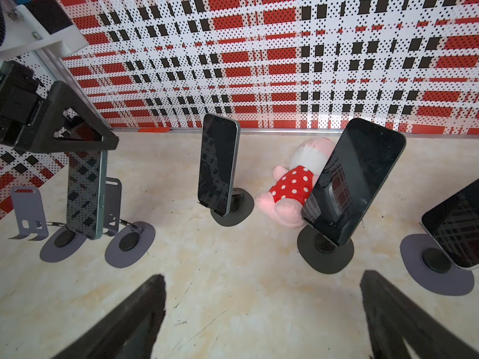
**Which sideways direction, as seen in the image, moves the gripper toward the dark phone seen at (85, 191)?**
left

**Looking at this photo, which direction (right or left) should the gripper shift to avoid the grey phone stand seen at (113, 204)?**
right

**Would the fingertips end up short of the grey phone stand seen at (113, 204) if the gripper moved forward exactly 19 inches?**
no

